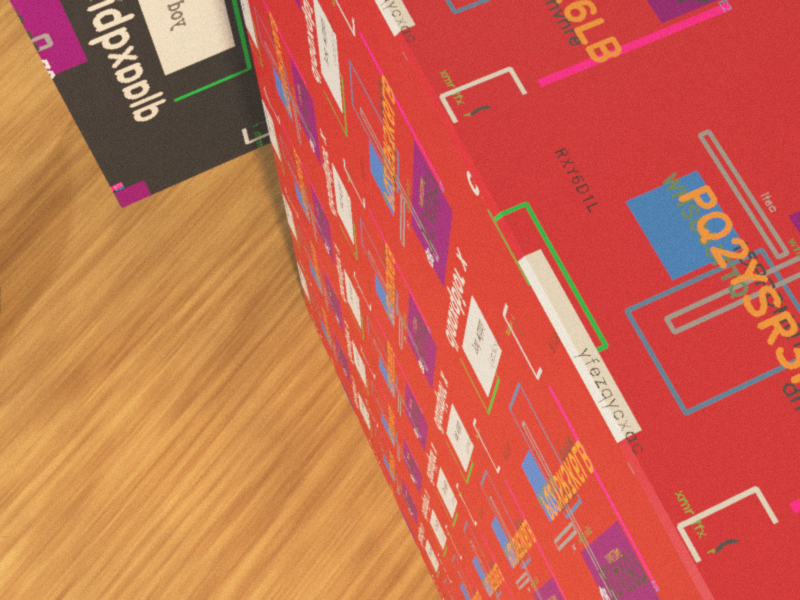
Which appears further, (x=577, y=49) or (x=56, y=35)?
(x=56, y=35)

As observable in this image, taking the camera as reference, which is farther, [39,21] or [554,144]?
[39,21]

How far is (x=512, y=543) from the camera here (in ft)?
0.673

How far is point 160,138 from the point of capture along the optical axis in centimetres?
43.3

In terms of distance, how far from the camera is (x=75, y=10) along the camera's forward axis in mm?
347

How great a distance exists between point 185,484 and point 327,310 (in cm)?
10.8

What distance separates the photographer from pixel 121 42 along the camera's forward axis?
0.371 metres

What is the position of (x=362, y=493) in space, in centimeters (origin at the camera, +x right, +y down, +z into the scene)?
(-1.5, 7.6, 42.2)

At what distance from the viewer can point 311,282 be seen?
378 mm

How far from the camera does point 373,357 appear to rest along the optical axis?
295 millimetres

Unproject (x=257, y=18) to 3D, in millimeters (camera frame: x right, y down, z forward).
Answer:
(-32, -62, 239)

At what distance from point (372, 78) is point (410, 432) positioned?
0.146m

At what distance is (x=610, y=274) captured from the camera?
0.122 metres

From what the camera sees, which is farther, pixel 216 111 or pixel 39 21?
pixel 216 111

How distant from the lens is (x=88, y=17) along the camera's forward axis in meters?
0.352

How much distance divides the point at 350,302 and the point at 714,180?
0.175 metres

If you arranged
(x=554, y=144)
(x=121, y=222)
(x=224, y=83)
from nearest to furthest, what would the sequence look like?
1. (x=554, y=144)
2. (x=224, y=83)
3. (x=121, y=222)

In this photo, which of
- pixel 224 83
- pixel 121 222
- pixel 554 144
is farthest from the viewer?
pixel 121 222

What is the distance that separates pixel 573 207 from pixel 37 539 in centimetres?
34.7

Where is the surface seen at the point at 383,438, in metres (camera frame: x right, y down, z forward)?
(-0.006, 0.047, 0.363)

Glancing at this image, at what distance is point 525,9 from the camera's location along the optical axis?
0.134m

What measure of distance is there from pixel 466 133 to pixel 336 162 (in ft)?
0.301

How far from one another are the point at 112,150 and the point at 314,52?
0.254m
